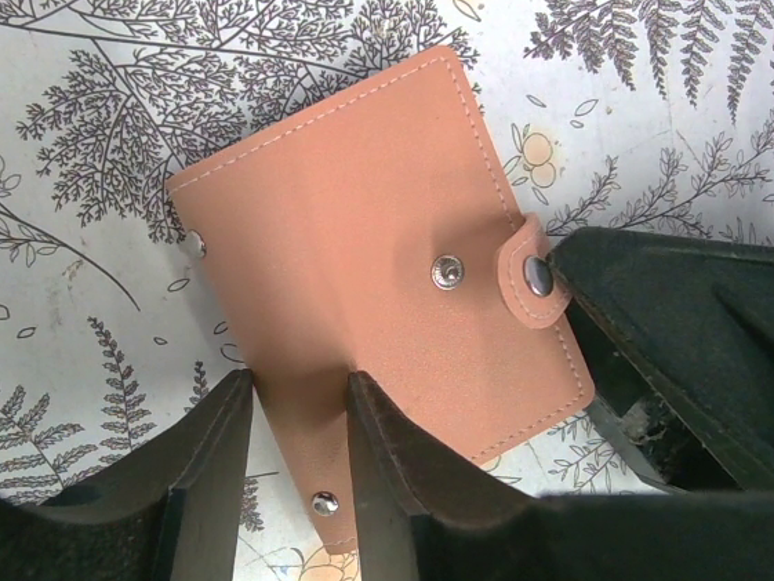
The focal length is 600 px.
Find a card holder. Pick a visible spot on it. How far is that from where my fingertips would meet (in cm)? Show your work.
Where the fingertips would meet: pixel (300, 383), depth: about 14.9 cm
Card holder: pixel (381, 278), depth: about 14.7 cm
Forward = object depth - fingertip depth = 14.7 - 14.9 = -0.2 cm
Right of the fingertips: about 2.0 cm
Down from the fingertips: about -2.6 cm
Distance = sqrt(forward^2 + right^2 + down^2) = sqrt((-0.2)^2 + 2.0^2 + (-2.6)^2) = 3.3 cm
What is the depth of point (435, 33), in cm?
16.3
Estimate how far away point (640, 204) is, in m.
0.188
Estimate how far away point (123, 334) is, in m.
0.147
